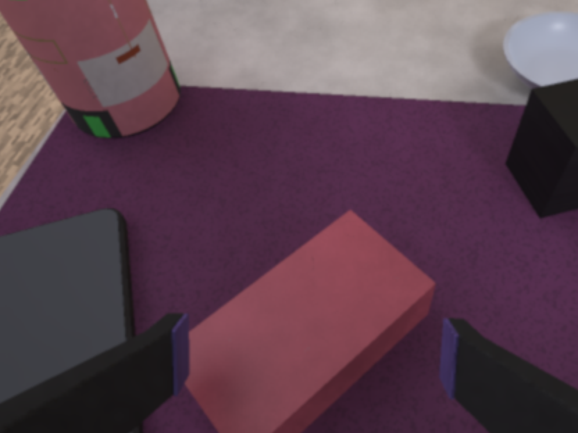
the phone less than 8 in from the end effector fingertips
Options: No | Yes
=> Yes
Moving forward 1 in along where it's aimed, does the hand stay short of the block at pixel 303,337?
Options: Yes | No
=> No
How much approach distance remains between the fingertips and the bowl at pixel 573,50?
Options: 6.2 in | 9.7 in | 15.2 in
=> 6.2 in
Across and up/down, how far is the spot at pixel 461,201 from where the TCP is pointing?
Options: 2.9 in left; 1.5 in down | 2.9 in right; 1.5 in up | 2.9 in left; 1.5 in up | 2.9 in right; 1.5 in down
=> 2.9 in right; 1.5 in up
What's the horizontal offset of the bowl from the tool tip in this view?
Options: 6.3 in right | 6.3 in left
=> 6.3 in right
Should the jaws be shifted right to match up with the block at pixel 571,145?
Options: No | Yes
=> Yes
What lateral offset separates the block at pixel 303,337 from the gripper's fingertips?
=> 0.2 in left
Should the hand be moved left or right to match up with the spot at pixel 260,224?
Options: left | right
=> left
